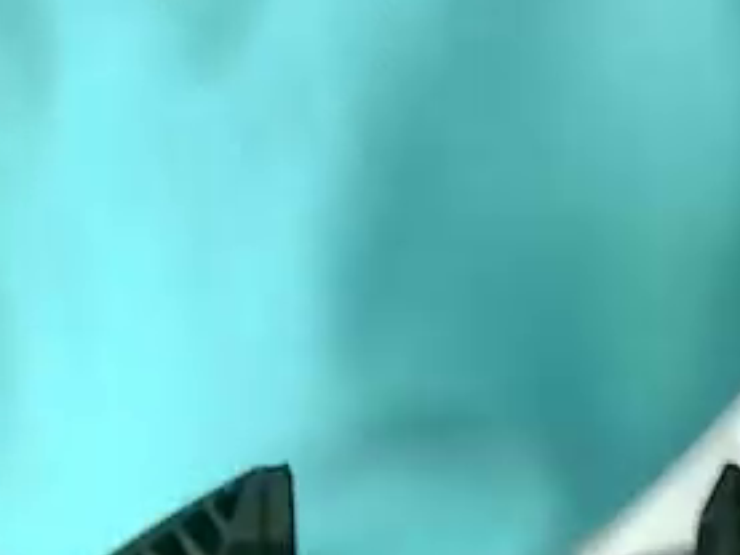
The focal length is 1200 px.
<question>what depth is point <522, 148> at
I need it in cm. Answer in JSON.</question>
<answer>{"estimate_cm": 14.3}</answer>
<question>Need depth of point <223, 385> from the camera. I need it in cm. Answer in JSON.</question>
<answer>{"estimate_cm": 14.5}</answer>
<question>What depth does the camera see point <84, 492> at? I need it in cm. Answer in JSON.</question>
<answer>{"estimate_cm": 15.3}</answer>
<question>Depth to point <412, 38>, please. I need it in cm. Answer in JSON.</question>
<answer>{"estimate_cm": 14.4}</answer>
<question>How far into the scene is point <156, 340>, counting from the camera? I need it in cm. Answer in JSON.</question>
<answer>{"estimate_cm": 14.8}</answer>
